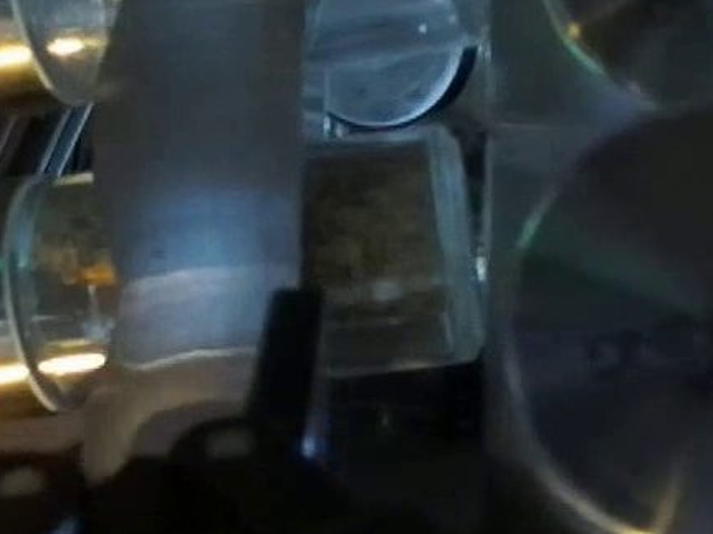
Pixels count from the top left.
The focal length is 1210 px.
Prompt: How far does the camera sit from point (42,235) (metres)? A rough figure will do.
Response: 0.21

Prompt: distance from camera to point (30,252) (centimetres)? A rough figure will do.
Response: 21

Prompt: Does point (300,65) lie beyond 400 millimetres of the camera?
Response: no

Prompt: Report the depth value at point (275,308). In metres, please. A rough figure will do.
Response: 0.15

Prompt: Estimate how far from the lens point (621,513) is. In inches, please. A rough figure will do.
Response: 5

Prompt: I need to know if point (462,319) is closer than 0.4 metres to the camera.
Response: yes

